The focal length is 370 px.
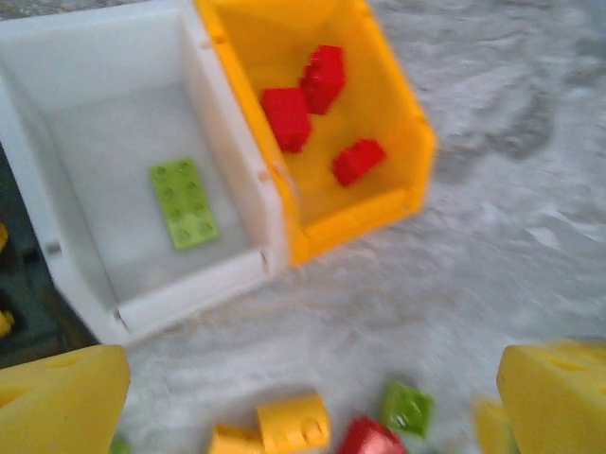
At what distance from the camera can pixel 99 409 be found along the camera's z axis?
3.24 inches

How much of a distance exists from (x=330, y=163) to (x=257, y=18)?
0.121 m

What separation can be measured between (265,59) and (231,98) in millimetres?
110

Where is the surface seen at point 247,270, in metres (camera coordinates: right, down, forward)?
(-0.039, 0.028, 0.242)

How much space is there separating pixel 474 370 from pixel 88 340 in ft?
0.969

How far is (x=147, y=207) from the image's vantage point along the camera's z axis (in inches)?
10.47

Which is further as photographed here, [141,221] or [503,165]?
[503,165]

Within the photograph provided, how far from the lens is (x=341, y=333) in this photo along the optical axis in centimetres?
29.1

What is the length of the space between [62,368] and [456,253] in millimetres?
321

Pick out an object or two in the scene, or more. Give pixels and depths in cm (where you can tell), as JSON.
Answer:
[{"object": "white bin", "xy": [242, 160], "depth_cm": 22.2}, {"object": "black bin", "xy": [24, 292]}, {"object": "orange bin", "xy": [360, 213], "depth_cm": 26.8}]

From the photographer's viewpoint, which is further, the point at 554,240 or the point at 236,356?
the point at 554,240

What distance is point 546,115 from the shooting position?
0.409 metres

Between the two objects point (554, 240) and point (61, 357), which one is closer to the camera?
point (61, 357)

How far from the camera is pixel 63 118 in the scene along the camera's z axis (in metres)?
0.260

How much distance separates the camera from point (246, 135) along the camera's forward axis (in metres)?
0.218

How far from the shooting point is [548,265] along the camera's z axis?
1.199ft

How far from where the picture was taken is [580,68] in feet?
1.454

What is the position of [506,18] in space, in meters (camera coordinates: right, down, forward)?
(0.229, -0.241, 0.423)
